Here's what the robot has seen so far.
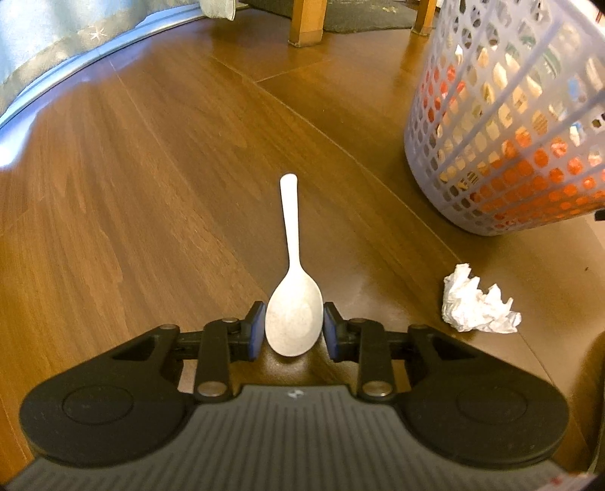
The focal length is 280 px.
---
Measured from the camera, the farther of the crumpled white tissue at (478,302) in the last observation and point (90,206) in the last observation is point (90,206) in the last observation.
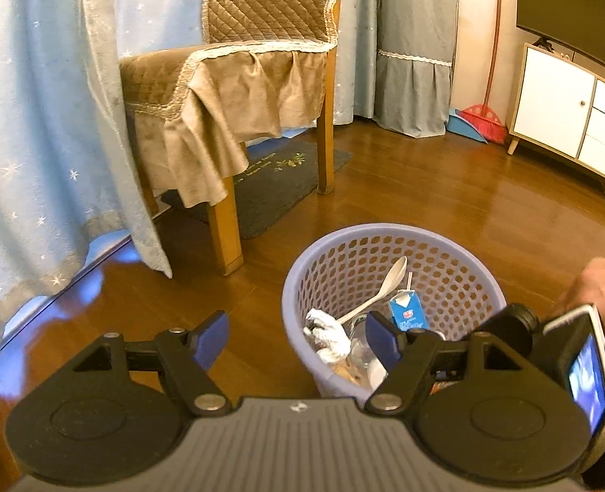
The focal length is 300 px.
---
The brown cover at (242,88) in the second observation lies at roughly 15 inches from the camera.
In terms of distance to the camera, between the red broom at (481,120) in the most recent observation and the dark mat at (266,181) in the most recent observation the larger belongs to the red broom.
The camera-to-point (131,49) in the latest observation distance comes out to 21 inches.
